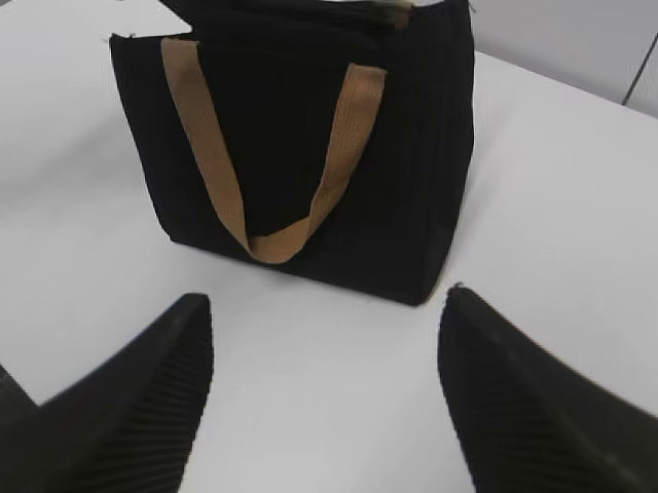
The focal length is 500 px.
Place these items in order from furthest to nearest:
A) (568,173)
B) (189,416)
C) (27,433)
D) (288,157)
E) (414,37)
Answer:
(568,173) → (288,157) → (414,37) → (189,416) → (27,433)

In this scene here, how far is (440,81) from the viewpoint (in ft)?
0.993

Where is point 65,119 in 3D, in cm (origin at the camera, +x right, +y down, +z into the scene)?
(-29.7, -12.1, 56.8)

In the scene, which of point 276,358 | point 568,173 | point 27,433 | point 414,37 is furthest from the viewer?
point 568,173

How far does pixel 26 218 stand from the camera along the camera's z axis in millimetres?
494

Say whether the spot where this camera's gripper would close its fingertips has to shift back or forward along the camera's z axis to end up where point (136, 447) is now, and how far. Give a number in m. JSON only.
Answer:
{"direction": "back", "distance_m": 0.044}

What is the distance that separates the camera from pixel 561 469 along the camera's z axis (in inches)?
2.57

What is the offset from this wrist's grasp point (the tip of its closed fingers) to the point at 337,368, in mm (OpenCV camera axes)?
(6, 81, 261)

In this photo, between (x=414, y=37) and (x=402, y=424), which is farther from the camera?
(x=402, y=424)

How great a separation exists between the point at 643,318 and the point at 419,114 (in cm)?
23.4

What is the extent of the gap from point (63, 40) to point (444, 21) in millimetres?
551

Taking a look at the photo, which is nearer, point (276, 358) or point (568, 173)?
point (276, 358)

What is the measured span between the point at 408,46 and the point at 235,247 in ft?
0.708

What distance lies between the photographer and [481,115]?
0.514 metres

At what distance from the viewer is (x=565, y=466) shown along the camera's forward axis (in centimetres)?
6.4

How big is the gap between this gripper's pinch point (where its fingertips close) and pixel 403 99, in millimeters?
217

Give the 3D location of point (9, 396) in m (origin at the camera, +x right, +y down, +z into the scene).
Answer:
(-0.250, 0.132, 0.395)

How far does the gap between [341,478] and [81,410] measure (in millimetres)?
306

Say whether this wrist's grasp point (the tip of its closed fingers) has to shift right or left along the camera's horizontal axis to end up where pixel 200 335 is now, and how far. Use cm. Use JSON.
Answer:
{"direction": "left", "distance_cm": 2.8}

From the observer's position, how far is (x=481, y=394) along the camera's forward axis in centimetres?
9.5

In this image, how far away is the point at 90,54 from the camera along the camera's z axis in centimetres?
63.0

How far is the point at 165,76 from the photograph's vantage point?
1.090 feet

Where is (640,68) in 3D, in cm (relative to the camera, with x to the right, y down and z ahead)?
(30.6, -15.8, 50.4)

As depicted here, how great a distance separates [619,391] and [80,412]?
376mm

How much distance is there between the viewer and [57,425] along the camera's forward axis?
0.225 feet

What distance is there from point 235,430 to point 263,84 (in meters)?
0.242

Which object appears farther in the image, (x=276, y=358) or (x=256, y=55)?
(x=276, y=358)
